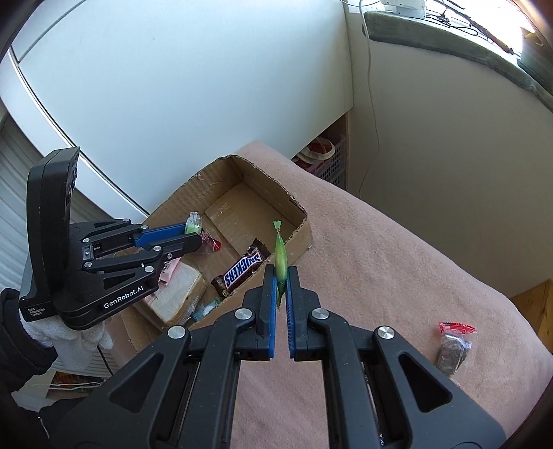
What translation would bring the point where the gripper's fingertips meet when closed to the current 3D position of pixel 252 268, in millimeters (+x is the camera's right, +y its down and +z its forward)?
(-29, 19, 102)

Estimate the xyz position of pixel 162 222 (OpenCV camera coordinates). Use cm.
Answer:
(-16.9, 0.5, 28.0)

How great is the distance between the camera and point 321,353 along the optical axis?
0.065 meters

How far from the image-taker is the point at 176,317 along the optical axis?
198 mm

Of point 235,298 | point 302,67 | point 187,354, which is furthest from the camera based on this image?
point 302,67

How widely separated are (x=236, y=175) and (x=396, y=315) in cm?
28.9

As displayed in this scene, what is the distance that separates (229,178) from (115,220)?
7.16 inches

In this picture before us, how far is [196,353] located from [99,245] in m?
0.155

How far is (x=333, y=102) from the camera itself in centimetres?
50.4

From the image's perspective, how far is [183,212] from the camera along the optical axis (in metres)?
0.296

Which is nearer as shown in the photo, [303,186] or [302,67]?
[303,186]

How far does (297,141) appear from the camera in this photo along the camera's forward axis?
0.502m

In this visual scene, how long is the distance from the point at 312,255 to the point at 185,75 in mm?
307

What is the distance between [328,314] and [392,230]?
0.659 feet

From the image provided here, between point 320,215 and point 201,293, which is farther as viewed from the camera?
point 320,215

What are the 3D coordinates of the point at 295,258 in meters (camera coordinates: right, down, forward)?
(0.021, 0.046, 0.243)

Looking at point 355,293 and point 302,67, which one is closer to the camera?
point 355,293

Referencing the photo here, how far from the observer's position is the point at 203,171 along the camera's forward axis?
287mm

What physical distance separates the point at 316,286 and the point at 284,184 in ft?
0.505

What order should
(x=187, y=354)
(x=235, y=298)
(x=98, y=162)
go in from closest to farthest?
(x=187, y=354), (x=235, y=298), (x=98, y=162)

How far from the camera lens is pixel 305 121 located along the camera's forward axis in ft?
1.567

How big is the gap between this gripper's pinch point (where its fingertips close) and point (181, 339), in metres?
0.076

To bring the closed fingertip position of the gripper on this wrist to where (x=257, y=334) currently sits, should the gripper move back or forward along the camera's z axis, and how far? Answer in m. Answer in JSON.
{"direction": "back", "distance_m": 0.057}

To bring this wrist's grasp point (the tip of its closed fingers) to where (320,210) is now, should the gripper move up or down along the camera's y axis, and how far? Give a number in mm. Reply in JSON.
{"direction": "up", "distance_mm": 47}

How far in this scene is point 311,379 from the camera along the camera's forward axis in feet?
0.578

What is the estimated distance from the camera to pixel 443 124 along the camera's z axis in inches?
14.40

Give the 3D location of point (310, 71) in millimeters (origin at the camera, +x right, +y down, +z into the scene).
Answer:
(73, -328, 389)
